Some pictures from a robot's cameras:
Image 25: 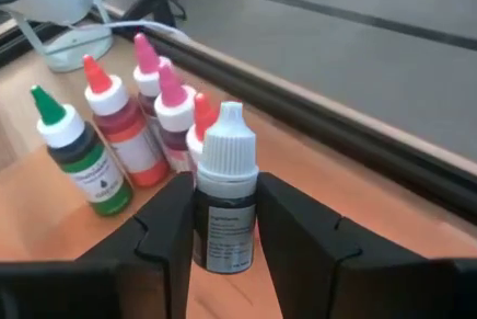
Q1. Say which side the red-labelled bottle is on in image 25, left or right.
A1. left

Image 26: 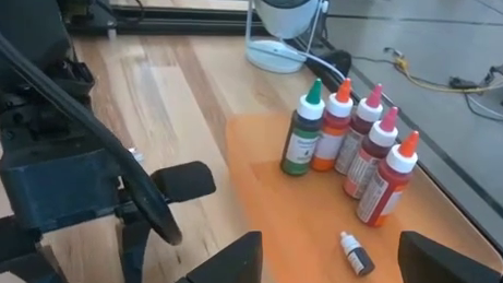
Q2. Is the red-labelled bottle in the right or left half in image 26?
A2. right

